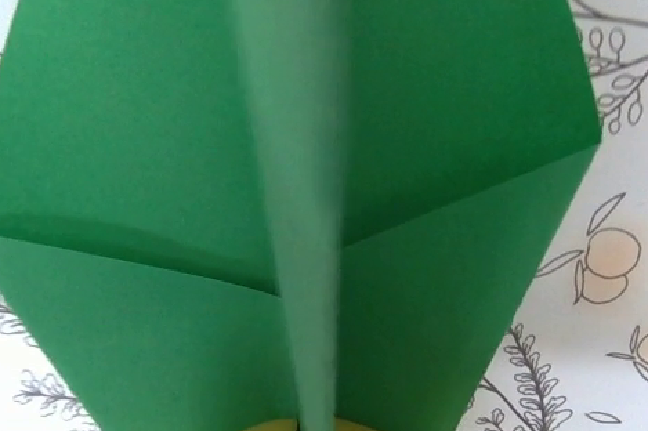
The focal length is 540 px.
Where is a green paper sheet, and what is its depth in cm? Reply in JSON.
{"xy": [289, 138], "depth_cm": 7.8}
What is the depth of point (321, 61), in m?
0.076
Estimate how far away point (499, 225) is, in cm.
8.2
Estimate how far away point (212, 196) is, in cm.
7.9
